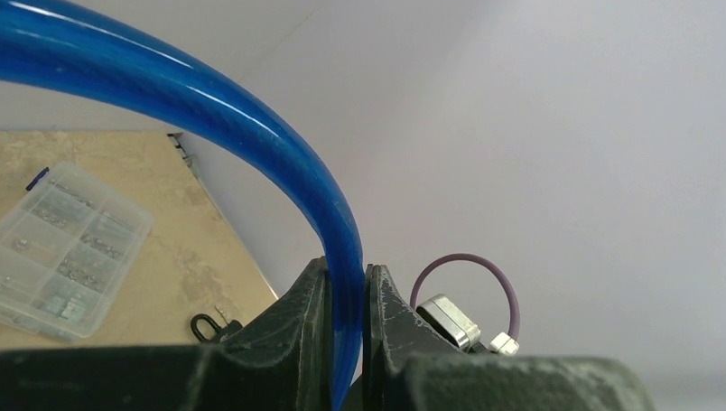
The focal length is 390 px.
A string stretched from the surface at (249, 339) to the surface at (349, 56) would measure 70 centimeters.
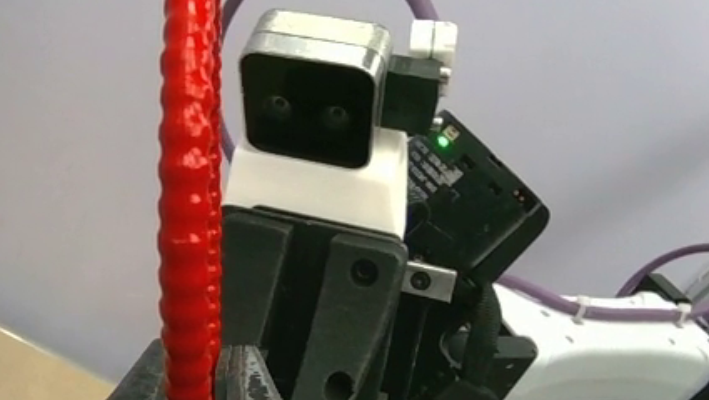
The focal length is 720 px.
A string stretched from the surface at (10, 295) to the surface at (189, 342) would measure 76 centimeters.
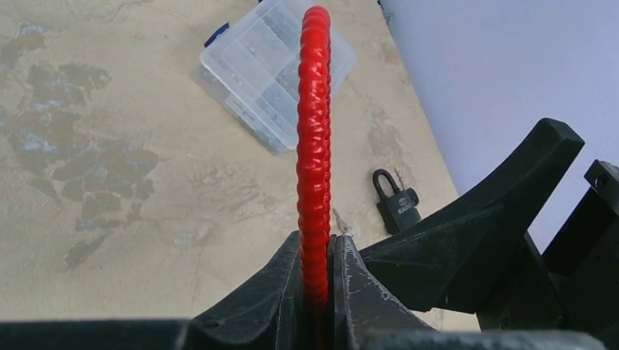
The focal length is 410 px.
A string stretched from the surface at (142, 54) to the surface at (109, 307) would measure 23 centimeters.
